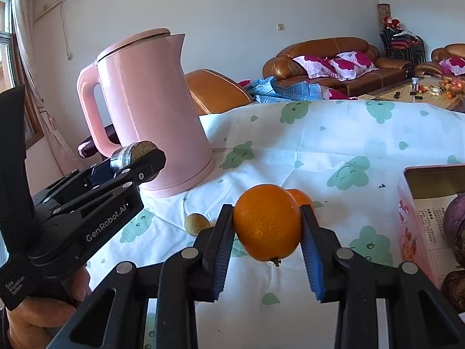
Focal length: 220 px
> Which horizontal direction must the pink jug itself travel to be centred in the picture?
right
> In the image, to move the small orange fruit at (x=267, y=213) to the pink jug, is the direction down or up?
up
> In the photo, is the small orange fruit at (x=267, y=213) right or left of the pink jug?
right
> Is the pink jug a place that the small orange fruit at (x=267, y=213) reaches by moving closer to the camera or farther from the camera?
farther
